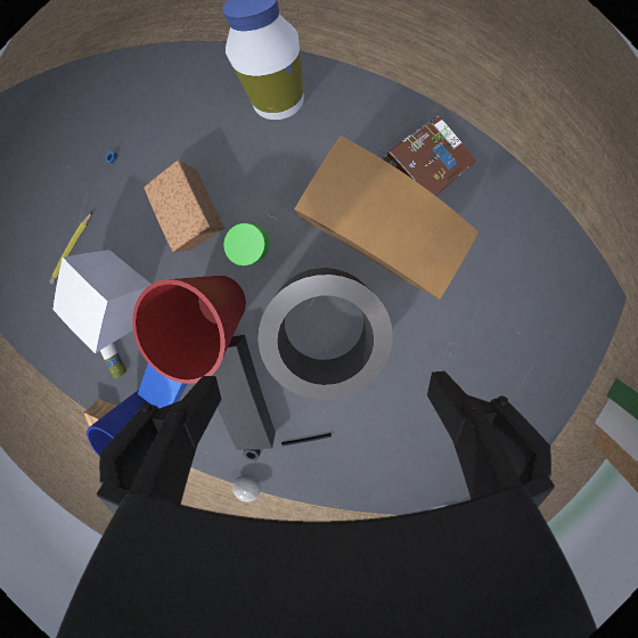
For the cup at pixel (187, 325) and the box at pixel (182, 206), whose distance to the camera is larger?
(A) the cup
(B) the box
Answer: A
Order the block at pixel (386, 218) and the cylinder at pixel (246, 244) by distance to the camera: which is closest?
(A) the block
(B) the cylinder
Answer: A
what is distance of the point at (608, 278) to the camera
(A) 46.9 cm
(B) 22.9 cm
Answer: B
Tell me if the point at (96, 255) is nearer to the camera than 9 cm.
(A) No
(B) Yes
Answer: A
Estimate the camera's range to the point at (356, 165).
(A) 27.6 cm
(B) 6.6 cm
(C) 13.5 cm
(D) 3.2 cm
Answer: C
Give me the range from the camera to the point at (345, 502).
(A) 33.7 cm
(B) 16.5 cm
(C) 140.6 cm
(D) 68.8 cm
Answer: A
Give the depth of the point at (319, 294) relative to the camera.
(A) 54.8 cm
(B) 38.5 cm
(C) 27.0 cm
(D) 19.0 cm
Answer: D
If I'm looking through this camera, how far away is the point at (422, 344)?
(A) 50.2 cm
(B) 70.5 cm
(C) 35.8 cm
(D) 25.5 cm
Answer: D
